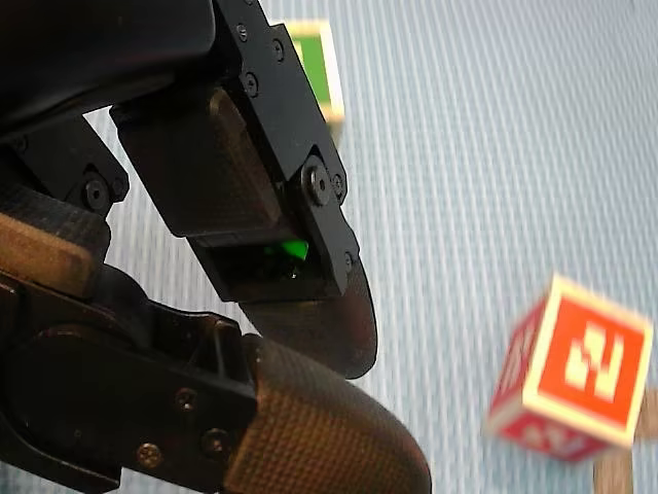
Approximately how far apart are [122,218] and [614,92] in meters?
0.191

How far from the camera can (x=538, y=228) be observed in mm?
208

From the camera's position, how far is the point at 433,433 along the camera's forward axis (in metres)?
0.183

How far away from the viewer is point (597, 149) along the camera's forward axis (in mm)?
222

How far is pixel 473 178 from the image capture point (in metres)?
0.214

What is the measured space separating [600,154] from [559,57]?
0.046m

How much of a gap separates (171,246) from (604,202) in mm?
145

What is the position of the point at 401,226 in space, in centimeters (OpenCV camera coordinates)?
(3.7, -1.7, 20.6)

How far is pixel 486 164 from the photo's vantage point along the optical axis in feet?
0.709

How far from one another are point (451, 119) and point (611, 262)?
0.073m

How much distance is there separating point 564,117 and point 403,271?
0.302 ft

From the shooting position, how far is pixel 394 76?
229mm

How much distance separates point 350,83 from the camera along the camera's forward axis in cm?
22.7

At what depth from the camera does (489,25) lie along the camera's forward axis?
0.793 ft

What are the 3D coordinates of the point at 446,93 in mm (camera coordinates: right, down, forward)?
(58, -65, 227)

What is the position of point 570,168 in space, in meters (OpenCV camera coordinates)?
(0.101, -0.039, 0.218)

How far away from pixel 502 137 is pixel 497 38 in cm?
4.9

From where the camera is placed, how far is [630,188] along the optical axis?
0.711 feet
